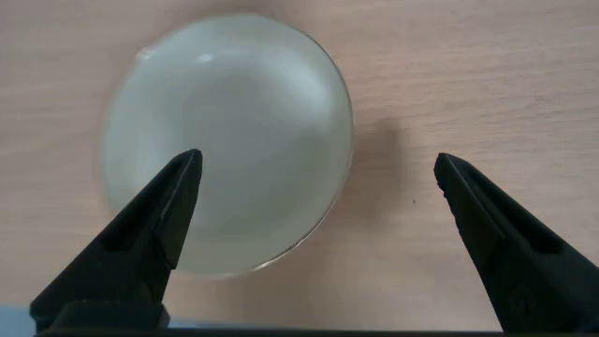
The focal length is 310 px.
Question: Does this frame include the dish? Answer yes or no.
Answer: yes

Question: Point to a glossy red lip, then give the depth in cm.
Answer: no glossy red lip in view

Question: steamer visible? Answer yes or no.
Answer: no

